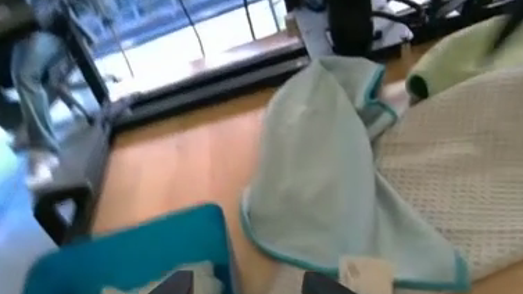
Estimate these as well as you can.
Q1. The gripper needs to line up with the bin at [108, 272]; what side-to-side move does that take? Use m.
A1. Around 0.107 m left.

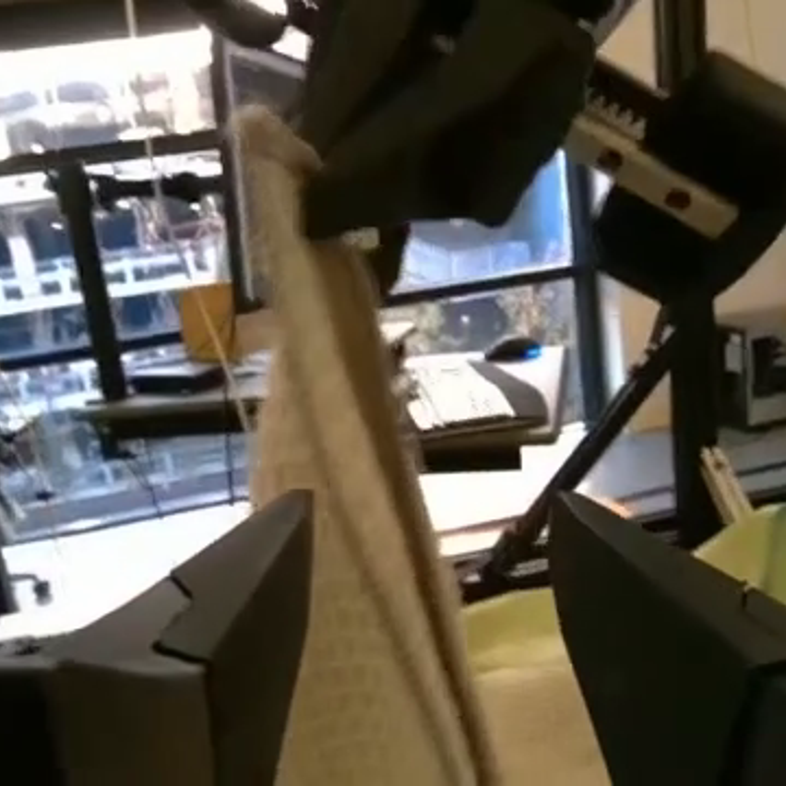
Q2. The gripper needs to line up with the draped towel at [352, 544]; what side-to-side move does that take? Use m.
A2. Around 0.013 m left.

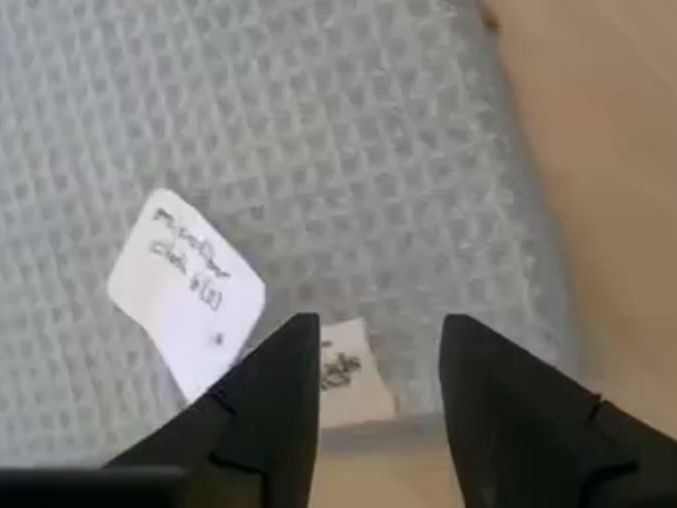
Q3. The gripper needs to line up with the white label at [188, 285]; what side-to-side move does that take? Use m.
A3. Around 0.046 m left.

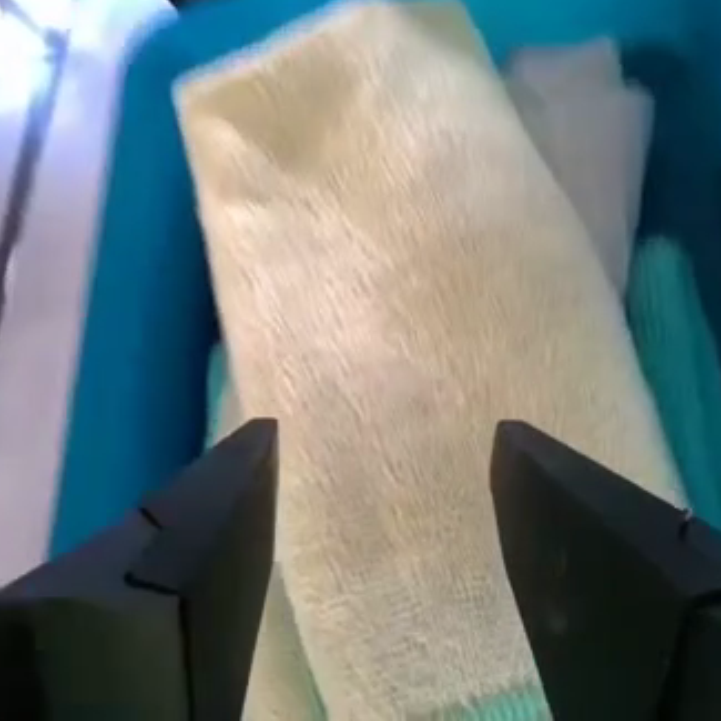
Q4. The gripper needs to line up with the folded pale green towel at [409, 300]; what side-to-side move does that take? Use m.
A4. Around 0.010 m right.

